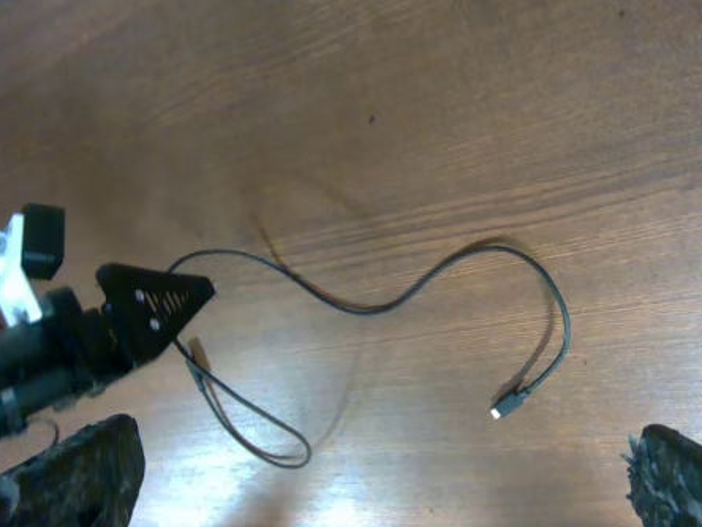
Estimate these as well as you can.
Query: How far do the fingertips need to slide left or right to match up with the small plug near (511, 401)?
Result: Right 9.3 centimetres.
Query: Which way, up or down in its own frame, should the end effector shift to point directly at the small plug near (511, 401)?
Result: Down.
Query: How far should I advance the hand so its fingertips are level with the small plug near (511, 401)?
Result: 25.2 centimetres.
